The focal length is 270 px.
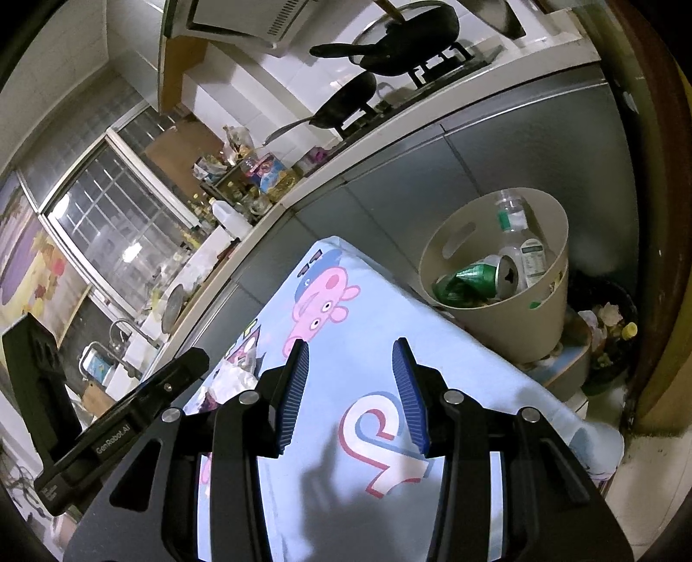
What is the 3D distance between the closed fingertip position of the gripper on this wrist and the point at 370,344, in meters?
0.169

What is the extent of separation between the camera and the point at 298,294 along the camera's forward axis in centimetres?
52.4

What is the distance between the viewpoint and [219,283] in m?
0.914

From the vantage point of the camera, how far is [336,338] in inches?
13.54

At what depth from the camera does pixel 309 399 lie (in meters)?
0.302

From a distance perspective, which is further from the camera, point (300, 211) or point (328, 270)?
point (300, 211)

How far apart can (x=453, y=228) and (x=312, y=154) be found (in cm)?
105.4

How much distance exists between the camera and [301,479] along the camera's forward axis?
0.224 metres

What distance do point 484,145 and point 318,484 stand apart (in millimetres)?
590

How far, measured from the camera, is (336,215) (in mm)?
927

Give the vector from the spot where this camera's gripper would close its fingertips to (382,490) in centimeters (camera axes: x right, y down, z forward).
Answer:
(2.7, 13.5, 4.0)

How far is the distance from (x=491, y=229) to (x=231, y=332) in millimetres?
915

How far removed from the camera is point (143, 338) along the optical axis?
43.55 inches

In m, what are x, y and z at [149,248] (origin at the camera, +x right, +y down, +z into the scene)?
(-1.272, -0.221, 1.350)

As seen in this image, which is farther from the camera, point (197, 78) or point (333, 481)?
point (197, 78)

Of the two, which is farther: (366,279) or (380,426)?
(366,279)

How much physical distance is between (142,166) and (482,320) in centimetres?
183.8

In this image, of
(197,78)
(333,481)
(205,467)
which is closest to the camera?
(333,481)

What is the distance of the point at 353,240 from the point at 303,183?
0.289 m

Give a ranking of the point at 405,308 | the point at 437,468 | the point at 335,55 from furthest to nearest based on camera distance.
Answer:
the point at 335,55, the point at 405,308, the point at 437,468

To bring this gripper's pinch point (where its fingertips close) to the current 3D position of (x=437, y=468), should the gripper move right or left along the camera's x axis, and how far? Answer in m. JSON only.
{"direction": "right", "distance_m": 0.066}

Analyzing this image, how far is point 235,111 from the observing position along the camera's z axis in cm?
114.4

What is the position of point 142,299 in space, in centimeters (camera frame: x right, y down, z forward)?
(-124.9, 10.4, 126.0)

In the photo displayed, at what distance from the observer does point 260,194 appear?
4.076 feet

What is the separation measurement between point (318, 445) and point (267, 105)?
1.513 metres

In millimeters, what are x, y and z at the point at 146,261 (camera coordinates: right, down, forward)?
(-1282, -137, 1336)

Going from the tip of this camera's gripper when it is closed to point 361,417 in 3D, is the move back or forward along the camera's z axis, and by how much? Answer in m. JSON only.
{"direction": "forward", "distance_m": 0.107}
